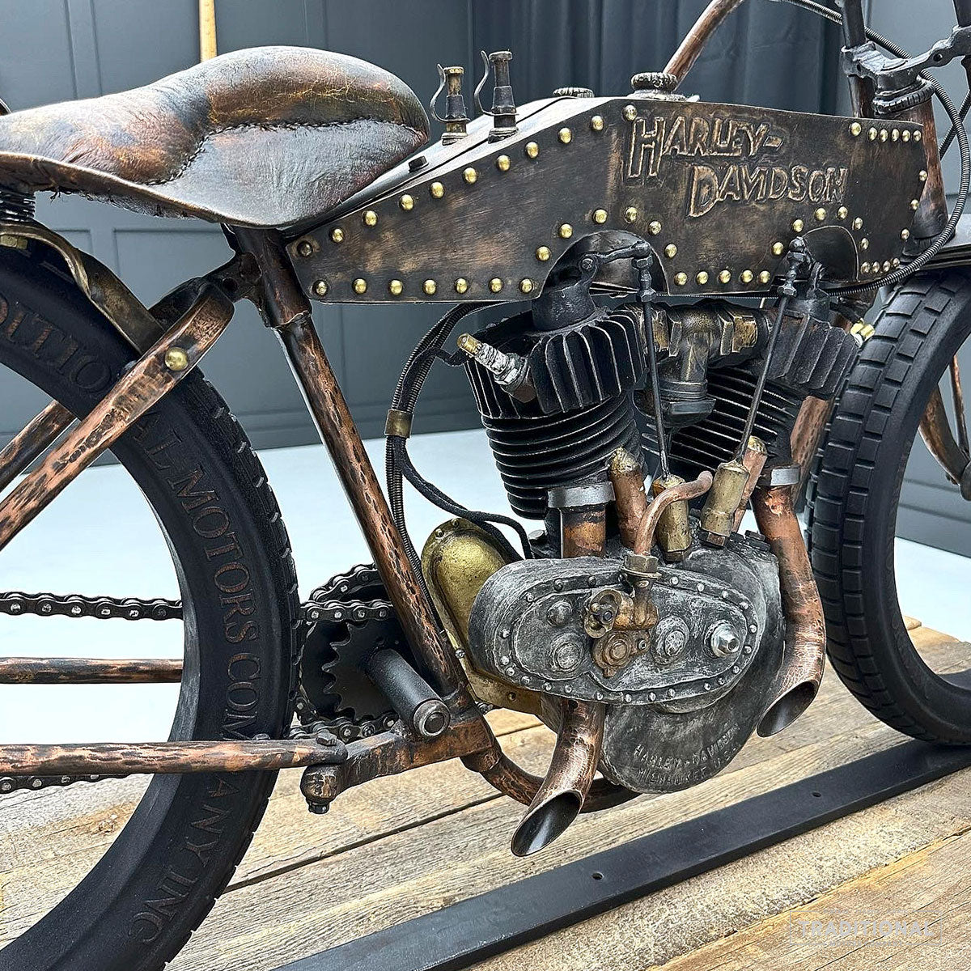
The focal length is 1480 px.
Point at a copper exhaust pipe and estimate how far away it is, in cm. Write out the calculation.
Location: (570, 722)
Opposite edges: (544, 846), (593, 506)
Size in the image = √((593 - 544)² + (846 - 506)²) = 344 px
Actual size ≈ 32.0 cm
Distance from the camera = focal length · actual size / size in the image = 1480 · 32.0 / 344 = 137.7 cm
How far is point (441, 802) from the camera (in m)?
1.77
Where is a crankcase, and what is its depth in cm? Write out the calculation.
Location: (664, 654)
Opposite edges: (469, 636), (778, 616)
Size in the image = √((778 - 469)² + (636 - 616)²) = 310 px
Actual size ≈ 28.7 cm
Distance from the camera = focal length · actual size / size in the image = 1480 · 28.7 / 310 = 137.0 cm
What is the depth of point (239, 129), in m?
1.23
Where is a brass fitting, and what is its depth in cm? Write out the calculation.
Location: (722, 502)
Opposite edges: (710, 544), (737, 460)
Size in the image = √((737 - 710)² + (544 - 460)²) = 88 px
Actual size ≈ 8.7 cm
Distance from the camera = focal length · actual size / size in the image = 1480 · 8.7 / 88 = 146.3 cm
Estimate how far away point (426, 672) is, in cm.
140.0
